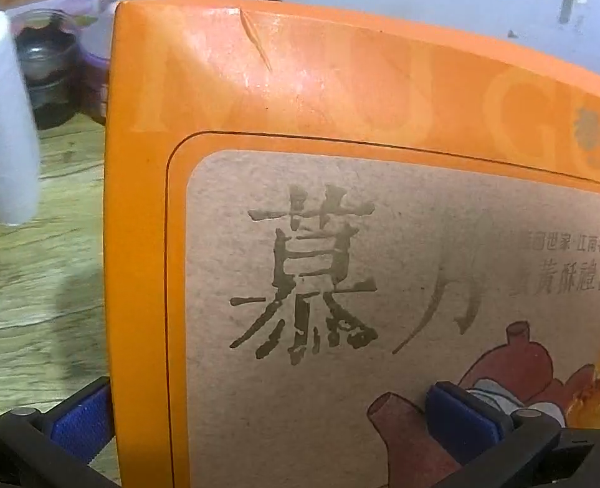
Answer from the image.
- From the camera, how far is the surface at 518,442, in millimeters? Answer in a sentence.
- The surface at 518,442 has a depth from the camera of 80 millimeters.
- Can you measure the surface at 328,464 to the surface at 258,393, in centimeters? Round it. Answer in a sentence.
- A string stretched from the surface at 328,464 to the surface at 258,393 would measure 3 centimeters.
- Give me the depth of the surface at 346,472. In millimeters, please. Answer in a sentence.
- Measured from the camera, the surface at 346,472 is 131 millimeters away.
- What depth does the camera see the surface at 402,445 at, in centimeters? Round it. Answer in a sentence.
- The surface at 402,445 sits 14 centimeters from the camera.
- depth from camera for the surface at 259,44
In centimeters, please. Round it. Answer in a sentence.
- The camera sees the surface at 259,44 at a depth of 10 centimeters.
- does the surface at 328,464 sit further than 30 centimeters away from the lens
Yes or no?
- No.
